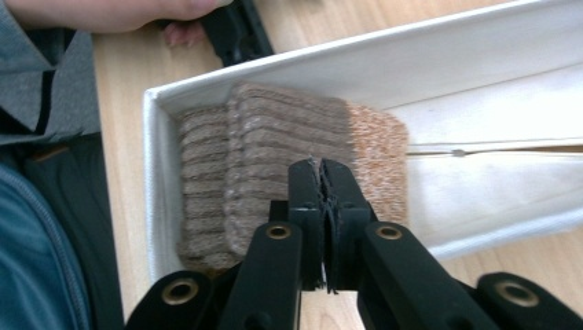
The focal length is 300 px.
**Does pixel column 513, row 55 sit beyond the 9 centimetres mark from the camera?
a. Yes
b. No**
a

**How far does the camera sit from pixel column 98, row 270?
a. 44.8 centimetres
b. 27.2 centimetres
c. 73.8 centimetres
d. 121.6 centimetres**
b

**Pixel column 282, row 33 vs pixel column 465, row 231, which is nearer the lens?
a. pixel column 465, row 231
b. pixel column 282, row 33**
a

**What's the range from the camera to pixel column 43, row 85?
a. 95.2 centimetres
b. 35.6 centimetres
c. 58.2 centimetres
d. 155.6 centimetres**
b

**Between pixel column 553, row 32 and pixel column 270, row 81, what's closest to the camera?
a. pixel column 553, row 32
b. pixel column 270, row 81**
b

**I need the actual distance from pixel column 270, row 81 to pixel column 98, row 270, not the on-screen one.
a. 80.1 centimetres
b. 44.5 centimetres
c. 13.7 centimetres
d. 24.7 centimetres**
d

**Please give distance of pixel column 513, row 55 from pixel column 282, row 33.
a. 11.3 centimetres
b. 28.2 centimetres
c. 17.8 centimetres
d. 44.6 centimetres**
c

